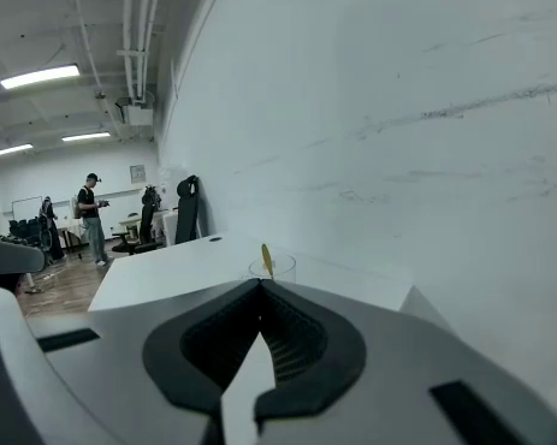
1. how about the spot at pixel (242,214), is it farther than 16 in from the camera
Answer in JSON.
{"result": true}
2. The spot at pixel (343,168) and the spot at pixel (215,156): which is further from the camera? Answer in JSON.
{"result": "spot at pixel (215,156)"}
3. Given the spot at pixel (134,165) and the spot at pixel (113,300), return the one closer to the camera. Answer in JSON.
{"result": "spot at pixel (113,300)"}
